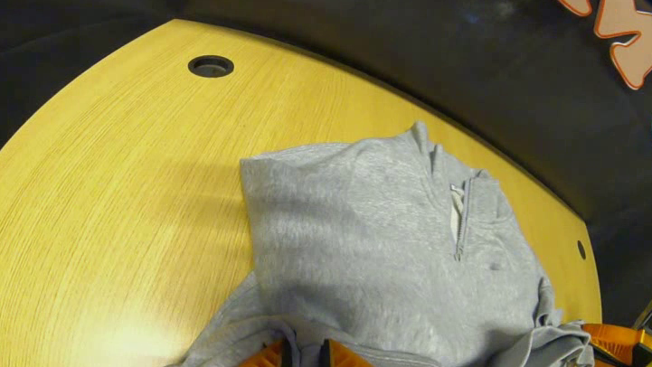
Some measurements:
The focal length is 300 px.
* **depth to point (475, 125):** 416 millimetres.
* **camera range to point (155, 117):** 230 millimetres.
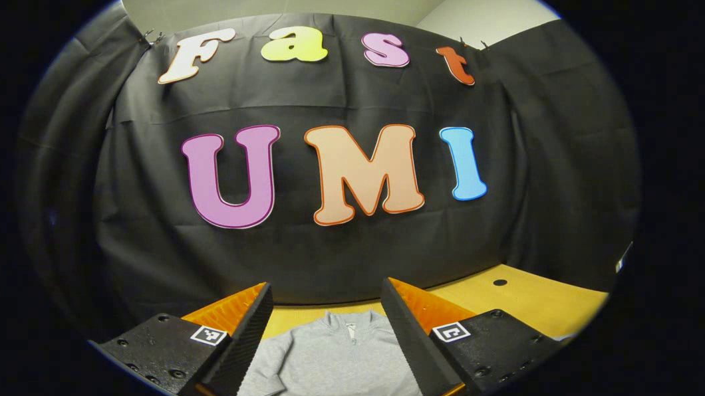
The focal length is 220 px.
* **depth to point (404, 329):** 92 millimetres.
* **camera range to point (469, 287):** 598 millimetres.
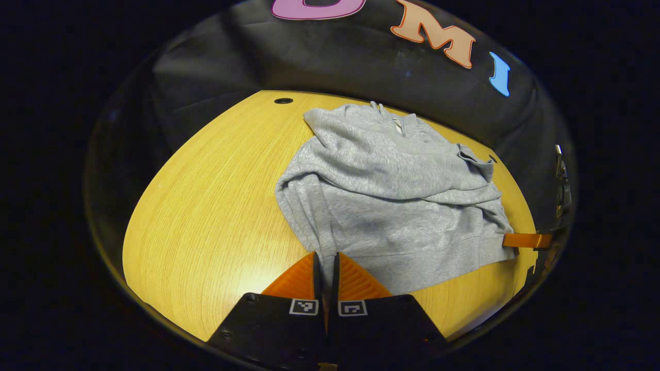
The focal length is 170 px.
* **depth to point (306, 299):** 72 millimetres.
* **camera range to point (260, 142):** 259 millimetres.
